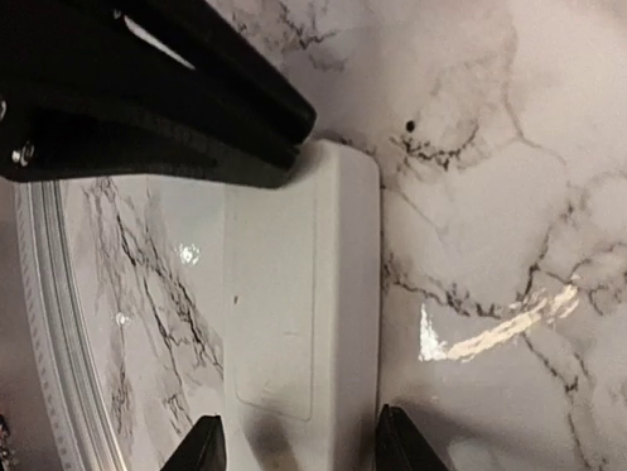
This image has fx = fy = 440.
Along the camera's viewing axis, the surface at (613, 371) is 68 millimeters out.
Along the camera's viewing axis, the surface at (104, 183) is 207 millimeters out.
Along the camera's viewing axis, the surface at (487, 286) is 87 millimeters out.
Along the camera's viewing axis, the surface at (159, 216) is 168 millimeters out.
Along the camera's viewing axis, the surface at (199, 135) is 75 millimeters out.
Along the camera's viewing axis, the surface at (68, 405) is 244 millimeters out.
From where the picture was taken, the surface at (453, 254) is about 92 millimeters away.
